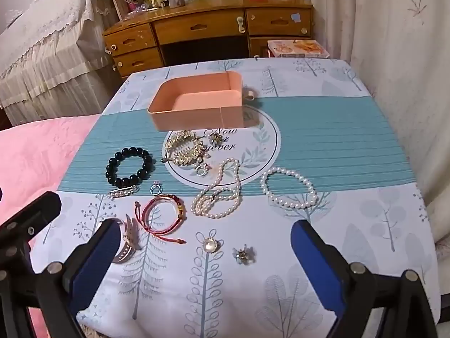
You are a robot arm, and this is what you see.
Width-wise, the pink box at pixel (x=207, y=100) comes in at 18.7 cm.
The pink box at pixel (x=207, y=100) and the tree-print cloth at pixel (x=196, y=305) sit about 38.2 cm from each other.
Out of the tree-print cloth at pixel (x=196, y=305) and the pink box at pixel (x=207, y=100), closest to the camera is the tree-print cloth.
